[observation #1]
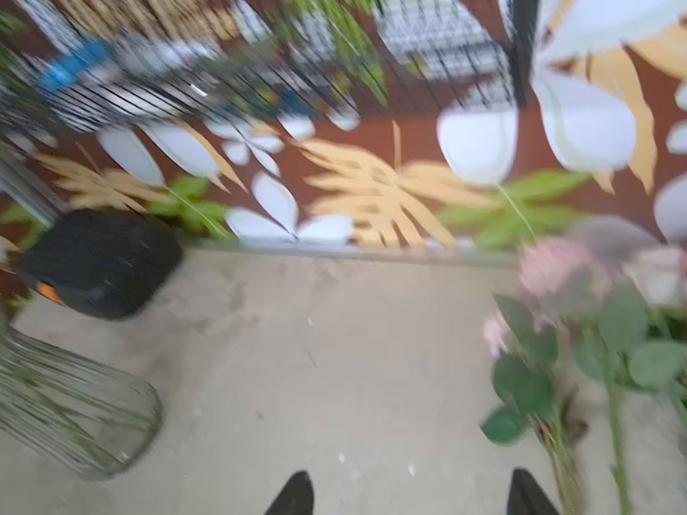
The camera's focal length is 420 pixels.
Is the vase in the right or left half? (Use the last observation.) Left.
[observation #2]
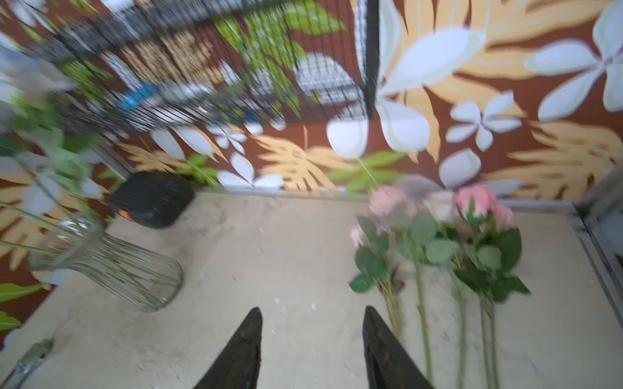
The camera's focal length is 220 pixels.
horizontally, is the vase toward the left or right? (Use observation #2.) Left.
